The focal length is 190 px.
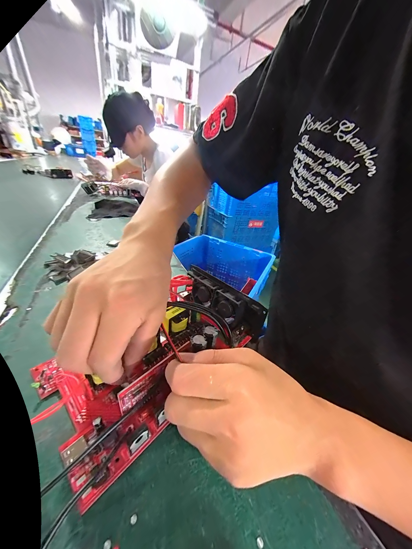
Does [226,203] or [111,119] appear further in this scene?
[226,203]

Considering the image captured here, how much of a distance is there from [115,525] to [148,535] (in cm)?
2.1

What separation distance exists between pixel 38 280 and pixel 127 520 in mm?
324

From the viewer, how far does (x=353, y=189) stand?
0.521 ft

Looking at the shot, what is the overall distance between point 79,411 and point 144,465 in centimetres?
6.8

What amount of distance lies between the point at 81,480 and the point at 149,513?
0.05 m

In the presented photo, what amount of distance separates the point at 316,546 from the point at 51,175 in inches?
83.34

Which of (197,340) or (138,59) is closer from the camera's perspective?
(197,340)

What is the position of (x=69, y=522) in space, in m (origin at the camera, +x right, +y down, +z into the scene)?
(-0.081, 0.147, 0.114)

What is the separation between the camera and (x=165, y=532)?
0.12 metres

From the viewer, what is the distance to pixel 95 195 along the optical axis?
3.263 feet

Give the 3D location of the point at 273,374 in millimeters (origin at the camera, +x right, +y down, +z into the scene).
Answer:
(55, 82, 157)

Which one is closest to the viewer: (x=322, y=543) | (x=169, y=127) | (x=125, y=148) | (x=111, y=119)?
(x=322, y=543)

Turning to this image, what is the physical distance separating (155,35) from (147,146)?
580 mm

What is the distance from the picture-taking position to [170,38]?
1109 millimetres

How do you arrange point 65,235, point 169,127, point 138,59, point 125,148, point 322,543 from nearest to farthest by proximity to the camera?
point 322,543
point 65,235
point 125,148
point 138,59
point 169,127

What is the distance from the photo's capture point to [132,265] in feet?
0.53

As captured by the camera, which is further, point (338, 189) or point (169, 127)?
point (169, 127)

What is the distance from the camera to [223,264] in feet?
3.27

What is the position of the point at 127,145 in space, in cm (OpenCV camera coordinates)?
(-38.6, -63.8, 95.2)

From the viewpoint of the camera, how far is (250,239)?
171.3cm

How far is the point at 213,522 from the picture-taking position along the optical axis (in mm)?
121

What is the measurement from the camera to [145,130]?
1.01 meters
